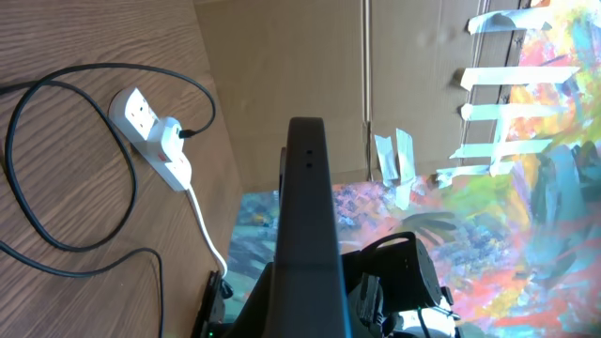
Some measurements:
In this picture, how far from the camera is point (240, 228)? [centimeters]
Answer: 117.5
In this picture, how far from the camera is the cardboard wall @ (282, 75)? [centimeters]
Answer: 87.2
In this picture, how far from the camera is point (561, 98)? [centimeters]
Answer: 92.1
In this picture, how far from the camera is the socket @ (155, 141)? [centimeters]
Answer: 43.9
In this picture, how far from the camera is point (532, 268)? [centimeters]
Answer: 130.9
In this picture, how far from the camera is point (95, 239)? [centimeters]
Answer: 35.7
